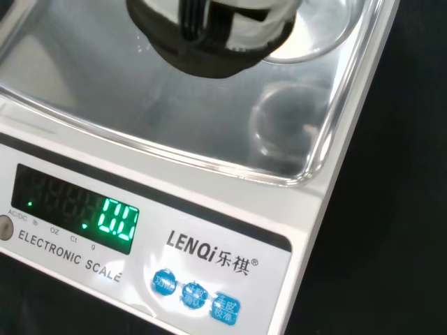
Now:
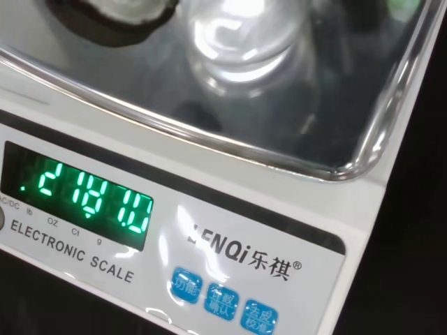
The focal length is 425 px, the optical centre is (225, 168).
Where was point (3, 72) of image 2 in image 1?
[19, 107]
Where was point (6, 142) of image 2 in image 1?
[18, 164]
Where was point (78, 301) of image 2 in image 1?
[73, 303]
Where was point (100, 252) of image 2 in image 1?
[94, 256]
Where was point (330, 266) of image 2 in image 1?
[280, 262]
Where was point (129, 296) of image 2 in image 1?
[117, 294]
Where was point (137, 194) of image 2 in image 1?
[126, 207]
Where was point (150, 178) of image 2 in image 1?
[137, 192]
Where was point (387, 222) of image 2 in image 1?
[336, 233]
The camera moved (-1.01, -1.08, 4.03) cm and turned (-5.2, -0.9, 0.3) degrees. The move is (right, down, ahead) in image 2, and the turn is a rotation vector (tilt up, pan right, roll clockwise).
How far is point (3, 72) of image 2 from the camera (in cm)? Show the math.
Same point in image 1: (19, 107)
Lens distortion: small
Without the rotation = (19, 107) rotated by (5.2, 0.9, -0.3) degrees = (23, 69)
Disparity in x = 23 - 3 = 20 px
Pixels from centre = 23 - 225 = -202 px
Depth = (focal length * move right - pixels from centre * move ahead) / disparity = (425 * (-1.01) - (-202) * 4.03) / 20 = (-429.25 - (-814.06)) / 20 = 384.81 / 20 = 19.2 cm
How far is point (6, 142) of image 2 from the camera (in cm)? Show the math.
Same point in image 1: (18, 164)
Lens distortion: small
Without the rotation = (18, 164) rotated by (5.2, 0.9, -0.3) degrees = (25, 127)
Disparity in x = 25 - 6 = 19 px
Pixels from centre = 25 - 225 = -200 px
Depth = (focal length * move right - pixels from centre * move ahead) / disparity = (425 * (-1.01) - (-200) * 4.03) / 19 = (-429.25 - (-806)) / 19 = 376.75 / 19 = 19.8 cm
